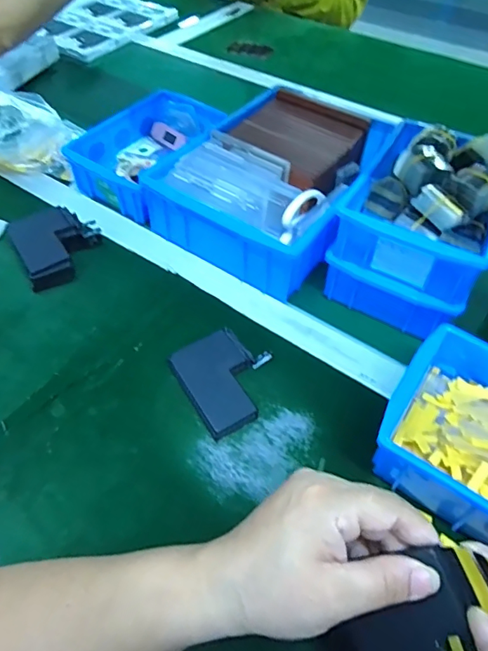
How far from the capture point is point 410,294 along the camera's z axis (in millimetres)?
456

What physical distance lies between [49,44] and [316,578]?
3.204ft

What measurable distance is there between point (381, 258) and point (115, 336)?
10.45 inches

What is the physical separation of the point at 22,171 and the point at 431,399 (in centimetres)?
57.2

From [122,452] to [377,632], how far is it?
0.214m

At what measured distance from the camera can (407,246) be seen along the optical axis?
0.424 metres

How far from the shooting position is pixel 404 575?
248mm

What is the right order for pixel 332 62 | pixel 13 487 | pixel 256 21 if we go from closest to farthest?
pixel 13 487, pixel 332 62, pixel 256 21

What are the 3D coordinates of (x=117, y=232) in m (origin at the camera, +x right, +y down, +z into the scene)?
(-0.148, -0.109, 0.547)

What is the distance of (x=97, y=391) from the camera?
435mm

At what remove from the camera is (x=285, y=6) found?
3.576 ft

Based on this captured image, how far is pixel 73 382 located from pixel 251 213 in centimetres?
25.0

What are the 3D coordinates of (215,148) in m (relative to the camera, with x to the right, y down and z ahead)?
(-0.034, -0.210, 0.551)

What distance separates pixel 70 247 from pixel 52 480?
0.883ft

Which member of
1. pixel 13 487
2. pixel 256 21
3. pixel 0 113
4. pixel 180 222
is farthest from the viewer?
pixel 256 21

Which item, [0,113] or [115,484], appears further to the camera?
[0,113]

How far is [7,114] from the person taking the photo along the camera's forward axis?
0.625 meters

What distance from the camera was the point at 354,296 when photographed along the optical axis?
495 mm

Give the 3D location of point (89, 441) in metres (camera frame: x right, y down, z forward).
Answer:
(-0.129, 0.096, 0.406)

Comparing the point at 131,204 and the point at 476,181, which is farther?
the point at 131,204

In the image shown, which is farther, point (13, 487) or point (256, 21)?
point (256, 21)

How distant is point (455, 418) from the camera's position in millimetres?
413

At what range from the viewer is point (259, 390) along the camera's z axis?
443 mm
